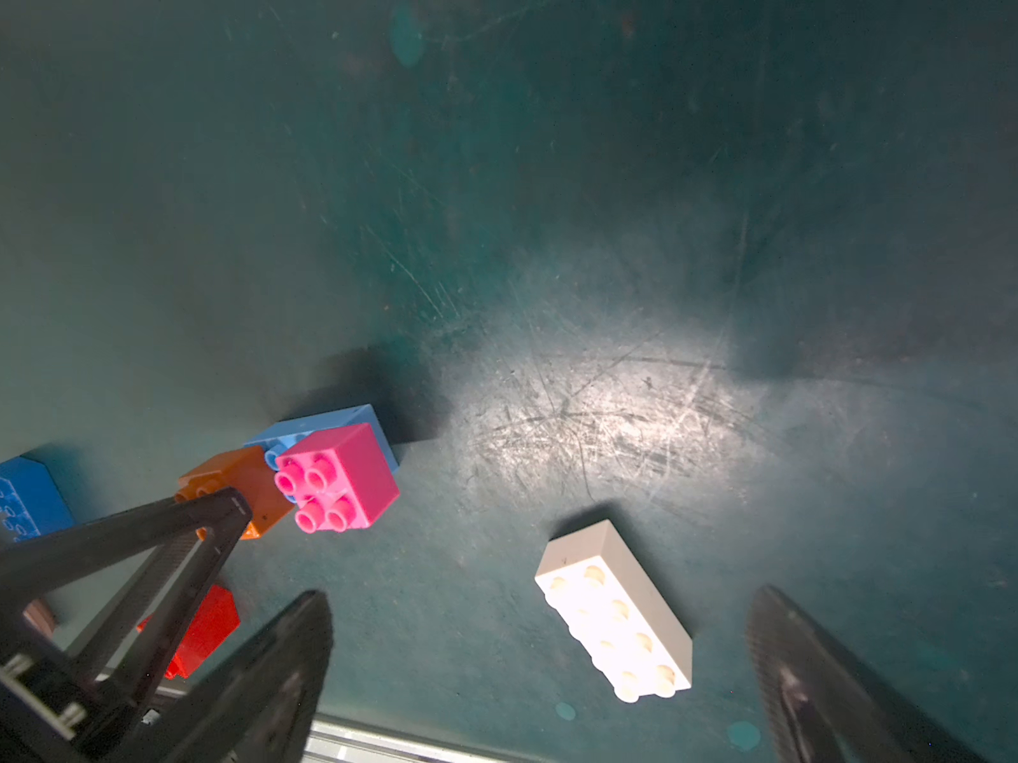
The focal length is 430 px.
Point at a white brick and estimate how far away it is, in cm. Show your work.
Pixel: (616, 614)
Edge pixels: (579, 642), (656, 589)
Apparent size = √((656 − 579)² + (642 − 589)²) = 93 px
Real size ≈ 3.7 cm
Depth = focal length × real size / apparent size = 430 × 3.7 / 93 = 17.1 cm
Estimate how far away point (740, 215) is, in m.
0.119
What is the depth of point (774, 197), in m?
0.115
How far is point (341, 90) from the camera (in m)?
0.142
